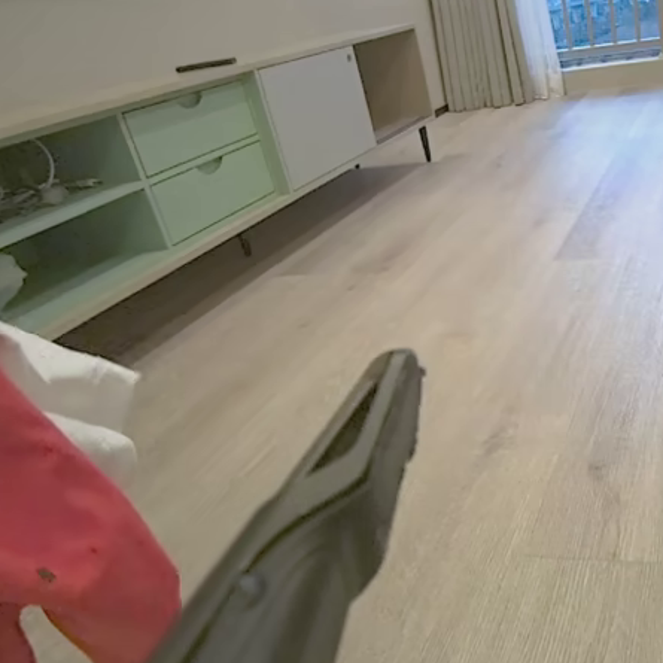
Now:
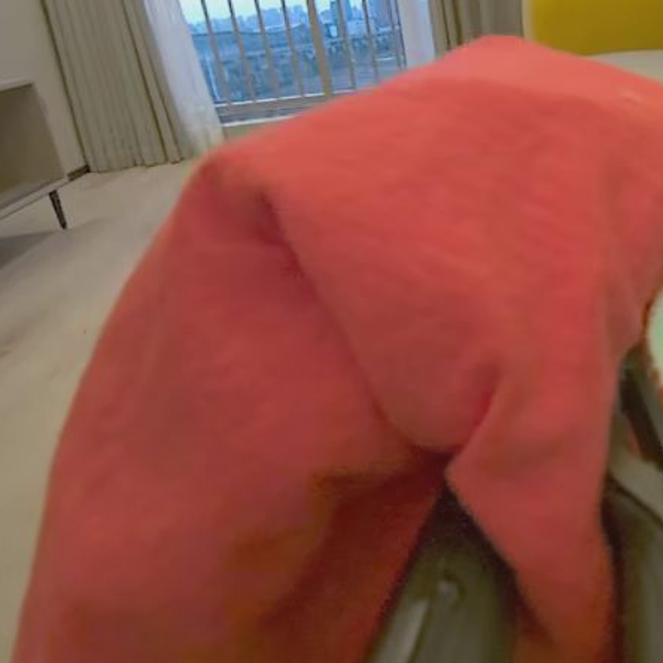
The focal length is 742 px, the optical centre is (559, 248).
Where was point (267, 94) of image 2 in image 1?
[604, 39]
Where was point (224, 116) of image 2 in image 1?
[564, 61]
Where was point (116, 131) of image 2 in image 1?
[472, 74]
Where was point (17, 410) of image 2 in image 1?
[393, 319]
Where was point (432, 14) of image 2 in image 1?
out of view
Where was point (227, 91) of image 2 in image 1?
[567, 36]
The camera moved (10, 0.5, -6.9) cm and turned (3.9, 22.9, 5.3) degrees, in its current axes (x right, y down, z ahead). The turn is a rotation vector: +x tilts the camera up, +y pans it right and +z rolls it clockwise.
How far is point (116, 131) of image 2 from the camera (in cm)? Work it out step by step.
In image 1: (472, 74)
Lens distortion: small
Corrected for the turn = (472, 74) rotated by (-3.9, -22.9, -5.3) degrees = (125, 131)
Disparity in x = 125 − 116 = 9 px, too small to triangulate
Depth ≈ 342.6 cm
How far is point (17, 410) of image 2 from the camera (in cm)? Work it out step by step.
In image 1: (393, 319)
Lens distortion: too large to triangulate
Depth ≈ 130.6 cm
